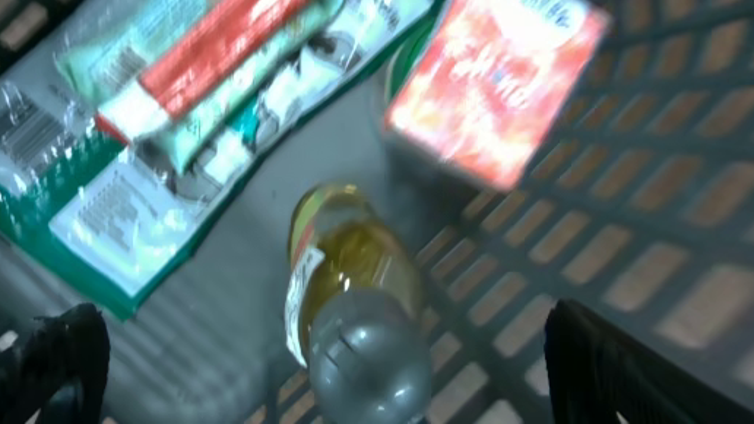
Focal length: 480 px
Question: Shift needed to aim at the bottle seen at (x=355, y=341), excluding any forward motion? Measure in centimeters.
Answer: 0.5 centimetres right, 2.0 centimetres down

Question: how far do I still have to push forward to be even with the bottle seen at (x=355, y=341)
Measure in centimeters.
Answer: approximately 1.6 centimetres

